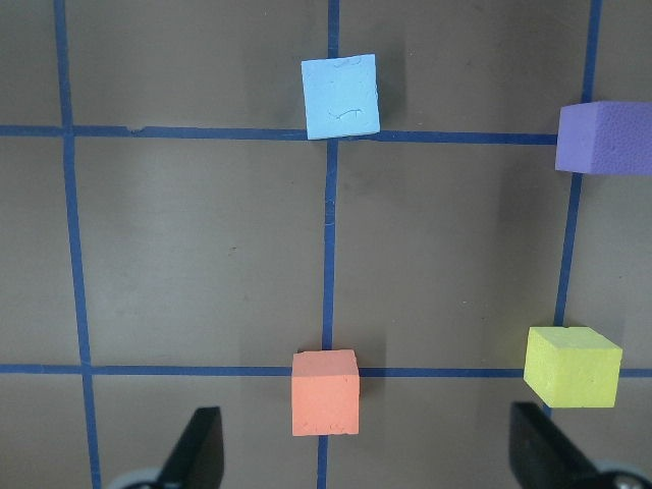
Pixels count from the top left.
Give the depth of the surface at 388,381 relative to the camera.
Estimated at 49.2 cm.
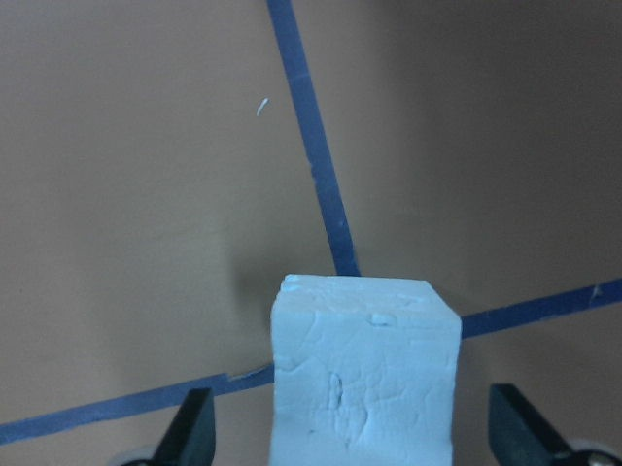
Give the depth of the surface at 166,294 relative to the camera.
Estimated at 20.3 cm.
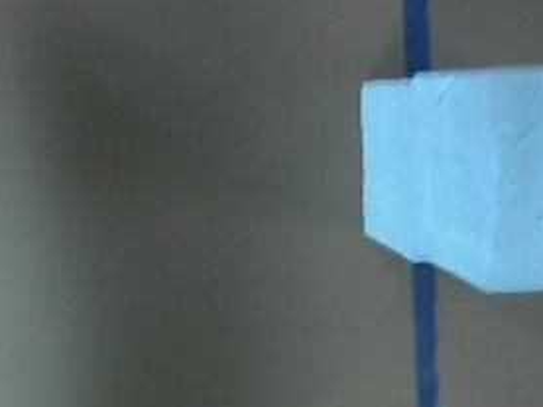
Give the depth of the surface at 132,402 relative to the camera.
Estimated at 36.5 cm.
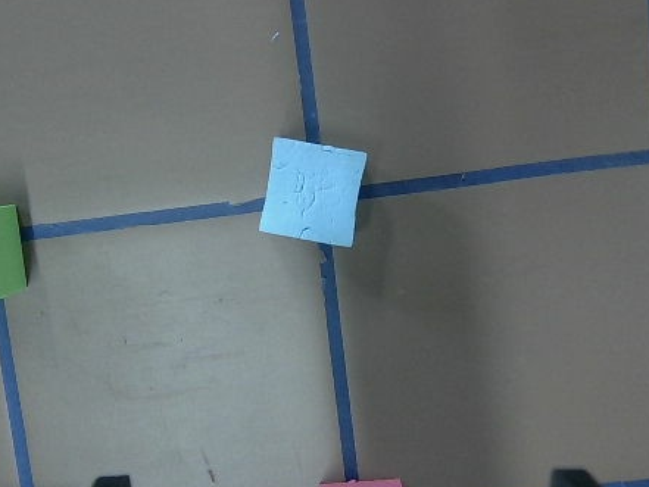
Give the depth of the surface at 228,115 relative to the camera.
Estimated at 47.3 cm.
